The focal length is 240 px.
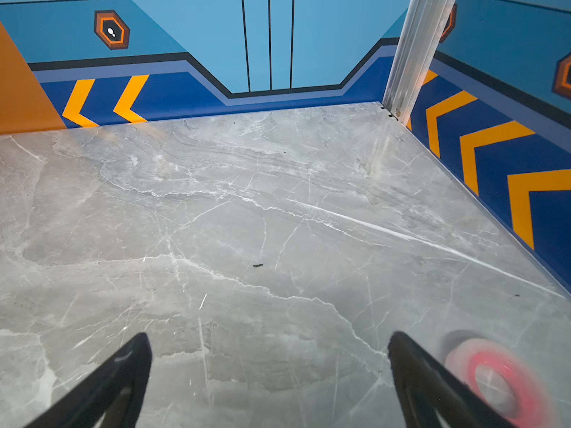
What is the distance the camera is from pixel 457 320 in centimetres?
18.2

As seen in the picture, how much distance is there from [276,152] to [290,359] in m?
0.231

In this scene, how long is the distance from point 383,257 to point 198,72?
37.2 cm

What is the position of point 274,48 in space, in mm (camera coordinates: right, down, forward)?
(-18, -243, 375)

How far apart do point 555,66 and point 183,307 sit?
0.391 metres

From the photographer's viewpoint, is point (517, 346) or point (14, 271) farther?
point (14, 271)

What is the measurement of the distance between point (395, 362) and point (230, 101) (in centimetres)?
42.2

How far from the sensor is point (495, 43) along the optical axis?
0.288 m

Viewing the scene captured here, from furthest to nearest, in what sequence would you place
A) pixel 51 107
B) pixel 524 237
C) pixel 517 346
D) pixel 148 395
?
1. pixel 51 107
2. pixel 524 237
3. pixel 517 346
4. pixel 148 395

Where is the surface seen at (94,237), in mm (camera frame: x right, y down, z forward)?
(-187, 22, 223)

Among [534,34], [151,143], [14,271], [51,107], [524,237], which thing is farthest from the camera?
[51,107]

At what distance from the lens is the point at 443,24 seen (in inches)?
13.63

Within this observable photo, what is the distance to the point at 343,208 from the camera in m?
0.254

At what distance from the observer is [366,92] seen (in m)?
0.443

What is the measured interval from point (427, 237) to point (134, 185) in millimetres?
318

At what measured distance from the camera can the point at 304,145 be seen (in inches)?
13.00

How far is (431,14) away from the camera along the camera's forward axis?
0.348m

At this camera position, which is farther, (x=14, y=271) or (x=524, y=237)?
(x=524, y=237)

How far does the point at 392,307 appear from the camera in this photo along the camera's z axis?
0.615 feet

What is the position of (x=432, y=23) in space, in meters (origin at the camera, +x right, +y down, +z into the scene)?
(0.208, -0.254, 0.351)

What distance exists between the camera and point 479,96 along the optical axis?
1.028 feet

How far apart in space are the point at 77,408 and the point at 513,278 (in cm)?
27.8

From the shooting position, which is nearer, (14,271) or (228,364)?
(228,364)
